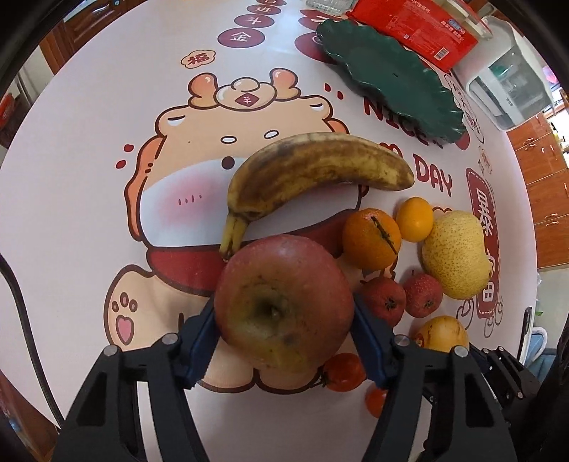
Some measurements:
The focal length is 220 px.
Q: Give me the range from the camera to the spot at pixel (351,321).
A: around 8.9 centimeters
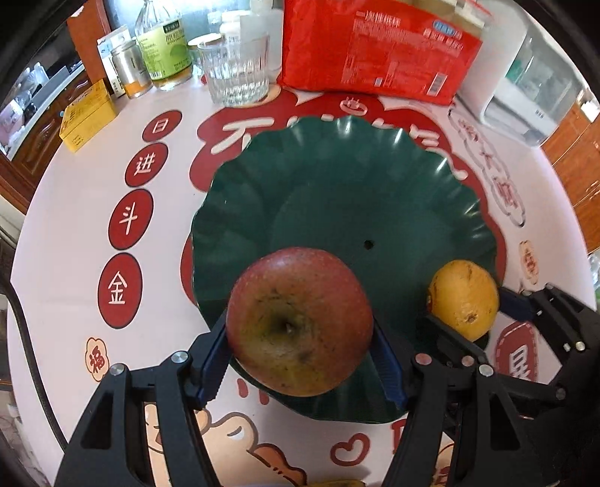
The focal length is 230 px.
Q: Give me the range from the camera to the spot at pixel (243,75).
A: around 19.6 centimeters
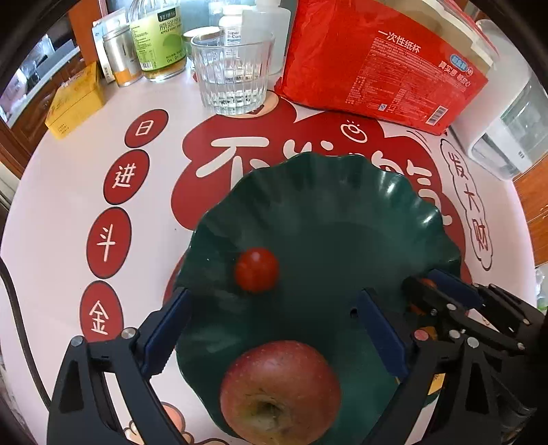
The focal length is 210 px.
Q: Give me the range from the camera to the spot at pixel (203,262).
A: around 12.5 centimeters
